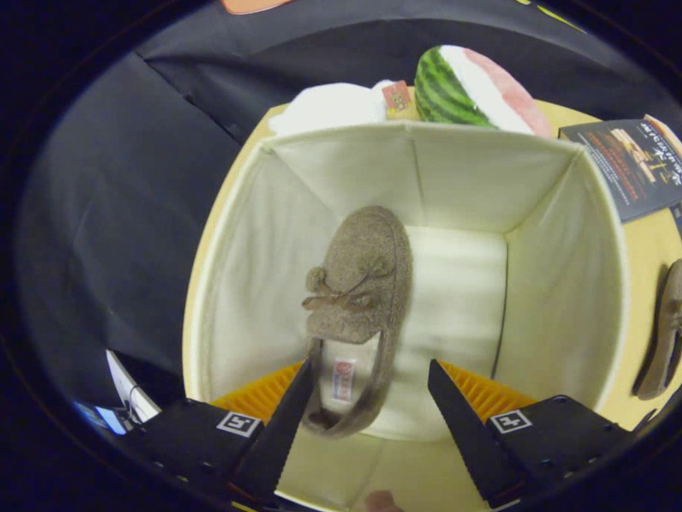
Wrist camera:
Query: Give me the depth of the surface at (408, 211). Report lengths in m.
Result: 0.213
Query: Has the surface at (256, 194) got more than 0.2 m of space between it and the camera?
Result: no
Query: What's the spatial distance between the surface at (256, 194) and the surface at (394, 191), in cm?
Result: 10.2
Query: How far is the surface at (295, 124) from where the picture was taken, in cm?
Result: 22.9
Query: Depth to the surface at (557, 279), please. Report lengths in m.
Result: 0.105
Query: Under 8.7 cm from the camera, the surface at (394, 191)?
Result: no
